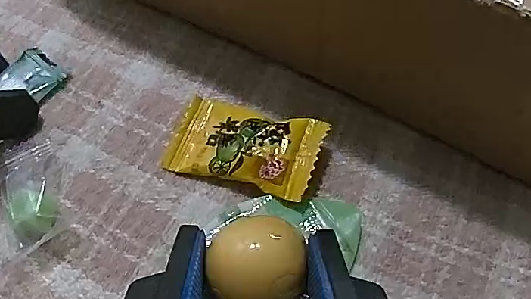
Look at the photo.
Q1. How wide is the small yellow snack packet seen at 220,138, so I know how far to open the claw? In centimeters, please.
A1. 2 centimeters

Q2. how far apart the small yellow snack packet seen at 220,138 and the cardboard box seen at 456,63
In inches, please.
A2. 3 inches

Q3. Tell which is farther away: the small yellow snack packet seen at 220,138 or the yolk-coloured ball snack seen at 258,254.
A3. the small yellow snack packet

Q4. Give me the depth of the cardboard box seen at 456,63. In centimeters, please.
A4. 12 centimeters

